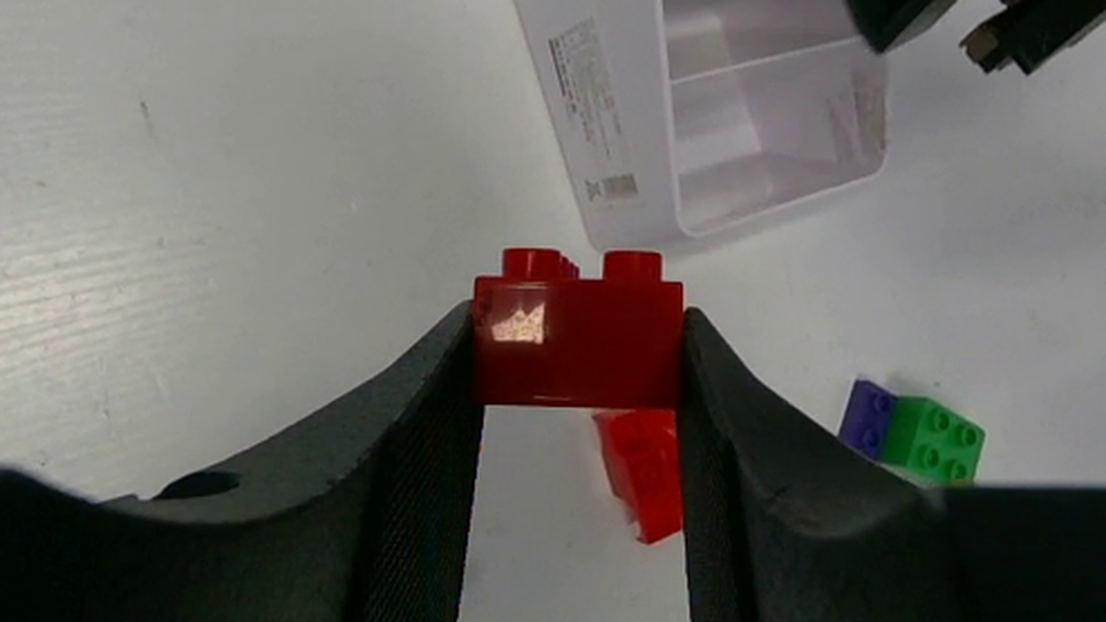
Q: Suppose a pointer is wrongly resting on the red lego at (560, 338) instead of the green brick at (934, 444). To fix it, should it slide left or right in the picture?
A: Right
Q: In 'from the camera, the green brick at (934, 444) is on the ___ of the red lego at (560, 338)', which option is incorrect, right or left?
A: Left
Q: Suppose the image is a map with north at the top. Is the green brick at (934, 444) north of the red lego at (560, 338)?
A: No
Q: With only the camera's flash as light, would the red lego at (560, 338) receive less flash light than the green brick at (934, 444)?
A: No
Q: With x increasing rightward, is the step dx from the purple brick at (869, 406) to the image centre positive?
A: No
